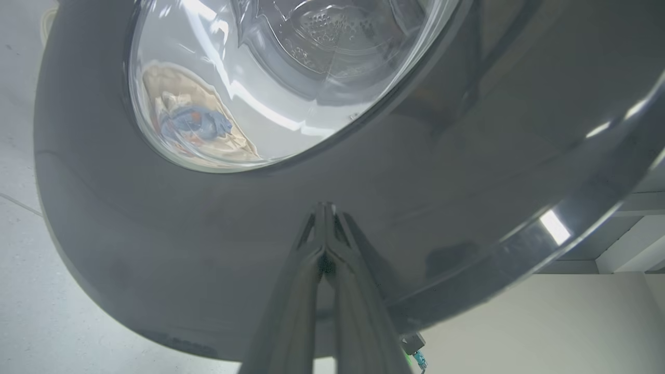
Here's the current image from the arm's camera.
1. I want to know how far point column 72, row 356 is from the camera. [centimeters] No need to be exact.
~44 cm
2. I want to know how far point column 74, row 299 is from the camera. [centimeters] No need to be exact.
~46 cm
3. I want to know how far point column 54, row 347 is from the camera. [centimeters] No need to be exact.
~42 cm
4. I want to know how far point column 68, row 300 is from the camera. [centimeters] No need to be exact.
~45 cm
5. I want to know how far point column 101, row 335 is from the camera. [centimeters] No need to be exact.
~49 cm
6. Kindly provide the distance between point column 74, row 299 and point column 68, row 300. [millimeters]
~10 mm
